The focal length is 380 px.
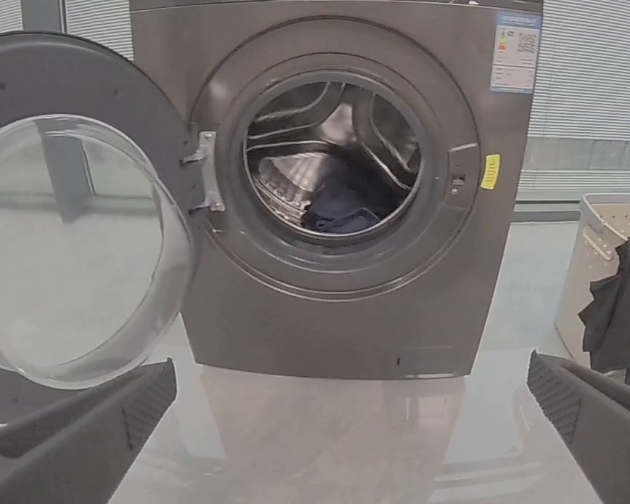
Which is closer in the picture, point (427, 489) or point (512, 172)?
point (512, 172)

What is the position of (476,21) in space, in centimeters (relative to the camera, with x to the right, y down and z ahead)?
(21.0, -29.4, 40.1)

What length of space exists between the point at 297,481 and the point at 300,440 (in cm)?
8.2

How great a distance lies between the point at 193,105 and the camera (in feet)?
1.686

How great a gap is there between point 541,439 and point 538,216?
959 mm

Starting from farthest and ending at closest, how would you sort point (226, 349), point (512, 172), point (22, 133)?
1. point (226, 349)
2. point (512, 172)
3. point (22, 133)

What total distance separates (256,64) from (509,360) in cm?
81.6

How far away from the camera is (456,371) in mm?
766

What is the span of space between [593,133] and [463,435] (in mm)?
1225

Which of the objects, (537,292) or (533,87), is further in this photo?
(537,292)

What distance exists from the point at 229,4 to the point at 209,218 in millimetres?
339

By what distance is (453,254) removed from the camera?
0.602 meters

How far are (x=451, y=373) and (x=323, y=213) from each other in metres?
0.435

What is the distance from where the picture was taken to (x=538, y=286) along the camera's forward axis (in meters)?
1.021

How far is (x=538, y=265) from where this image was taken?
110.7cm

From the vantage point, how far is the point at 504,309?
0.956m

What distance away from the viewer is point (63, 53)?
1.024 feet

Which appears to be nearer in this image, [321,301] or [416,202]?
[416,202]

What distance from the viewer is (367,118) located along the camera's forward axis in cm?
75.4

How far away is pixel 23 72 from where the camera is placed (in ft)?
0.933

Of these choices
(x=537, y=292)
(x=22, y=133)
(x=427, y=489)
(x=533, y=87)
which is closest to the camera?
(x=22, y=133)

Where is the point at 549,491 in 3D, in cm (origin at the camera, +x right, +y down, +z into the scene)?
(39.4, 44.2, 55.0)

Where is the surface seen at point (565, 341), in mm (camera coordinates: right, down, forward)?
(601, 244, 817)
